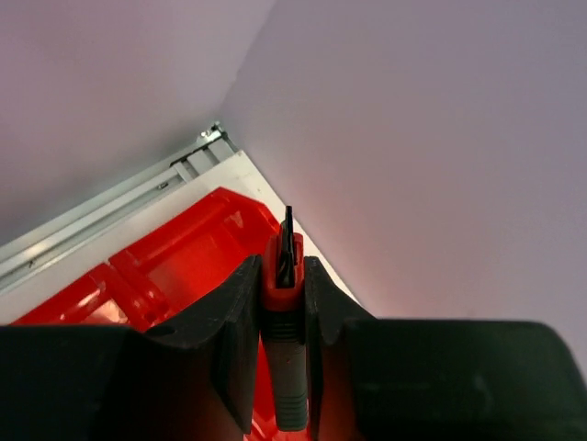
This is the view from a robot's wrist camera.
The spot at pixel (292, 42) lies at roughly 0.29 metres from the camera.
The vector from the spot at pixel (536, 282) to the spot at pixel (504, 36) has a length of 0.16 metres.
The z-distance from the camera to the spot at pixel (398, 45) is 0.23 metres.
